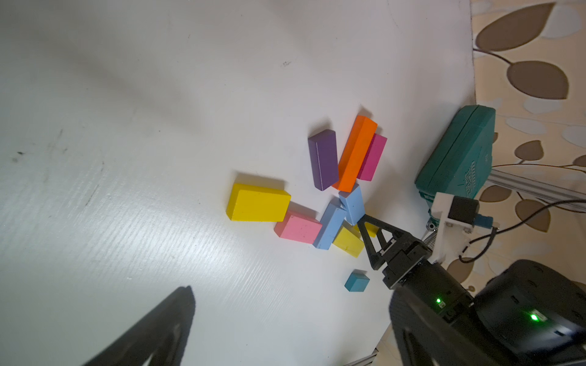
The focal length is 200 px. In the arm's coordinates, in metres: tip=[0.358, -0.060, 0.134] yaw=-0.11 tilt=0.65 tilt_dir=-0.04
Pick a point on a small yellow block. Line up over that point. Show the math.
Small yellow block: pixel (255, 203)
Where the gripper would land: (212, 195)
Gap right in the image ≈ 0.033 m
Gap up in the image ≈ -0.011 m
Image right, in the arm's axes = (cos(yaw), sin(yaw)) = (cos(-0.11), sin(-0.11)) = (0.994, -0.110)
Image up, in the arm's axes = (-sin(yaw), cos(yaw)) = (0.110, 0.994)
Move = gap right * image right + gap up * image up = 0.033 * (0.994, -0.110) + (-0.011) * (0.110, 0.994) = (0.032, -0.015) m
Target = tip + move = (0.358, -0.060) + (0.032, -0.015) = (0.390, -0.075) m
Distance to move = sqrt(0.032^2 + (-0.015)^2) = 0.035 m
Lined up before the move (within 0.02 m)? 0.035 >= 0.02, so no
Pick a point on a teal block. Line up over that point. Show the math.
Teal block: pixel (357, 282)
Where the gripper would land: (212, 195)
Gap right in the image ≈ 0.228 m
Gap up in the image ≈ -0.240 m
Image right, in the arm's axes = (cos(yaw), sin(yaw)) = (cos(-0.11), sin(-0.11)) = (0.994, -0.110)
Image up, in the arm's axes = (-sin(yaw), cos(yaw)) = (0.110, 0.994)
Move = gap right * image right + gap up * image up = 0.228 * (0.994, -0.110) + (-0.240) * (0.110, 0.994) = (0.200, -0.264) m
Target = tip + move = (0.358, -0.060) + (0.200, -0.264) = (0.558, -0.324) m
Distance to move = sqrt(0.200^2 + (-0.264)^2) = 0.331 m
Lined up before the move (within 0.02 m)? 0.331 >= 0.02, so no
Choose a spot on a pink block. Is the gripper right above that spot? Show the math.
Pink block: pixel (300, 227)
Where the gripper would land: (212, 195)
Gap right in the image ≈ 0.088 m
Gap up in the image ≈ -0.061 m
Image right, in the arm's axes = (cos(yaw), sin(yaw)) = (cos(-0.11), sin(-0.11)) = (0.994, -0.110)
Image up, in the arm's axes = (-sin(yaw), cos(yaw)) = (0.110, 0.994)
Move = gap right * image right + gap up * image up = 0.088 * (0.994, -0.110) + (-0.061) * (0.110, 0.994) = (0.081, -0.070) m
Target = tip + move = (0.358, -0.060) + (0.081, -0.070) = (0.439, -0.130) m
Distance to move = sqrt(0.081^2 + (-0.070)^2) = 0.107 m
Lined up (within 0.02 m)? 0.107 >= 0.02, so no
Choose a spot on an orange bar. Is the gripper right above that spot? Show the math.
Orange bar: pixel (363, 131)
Where the gripper would land: (212, 195)
Gap right in the image ≈ 0.178 m
Gap up in the image ≈ 0.036 m
Image right, in the arm's axes = (cos(yaw), sin(yaw)) = (cos(-0.11), sin(-0.11)) = (0.994, -0.110)
Image up, in the arm's axes = (-sin(yaw), cos(yaw)) = (0.110, 0.994)
Move = gap right * image right + gap up * image up = 0.178 * (0.994, -0.110) + 0.036 * (0.110, 0.994) = (0.181, 0.016) m
Target = tip + move = (0.358, -0.060) + (0.181, 0.016) = (0.539, -0.044) m
Distance to move = sqrt(0.181^2 + 0.016^2) = 0.182 m
Lined up (within 0.02 m)? 0.182 >= 0.02, so no
